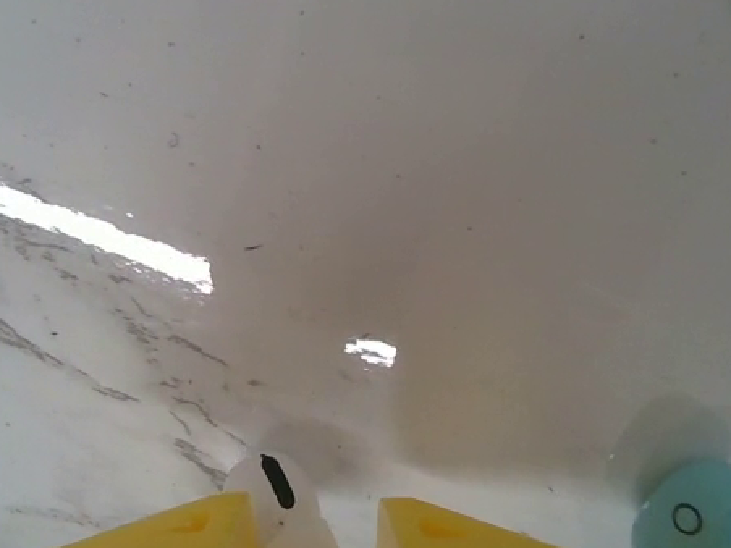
Q1. Would 'it's to the left of the teal earbud located at 709,529' be a correct hint for locating the white earbud located at 280,526 in this photo?
A1. yes

Q2. Sweeping a sheet leftward across the whole view, which ends up covered first: the white earbud located at 280,526 or the teal earbud located at 709,529?
A2. the teal earbud

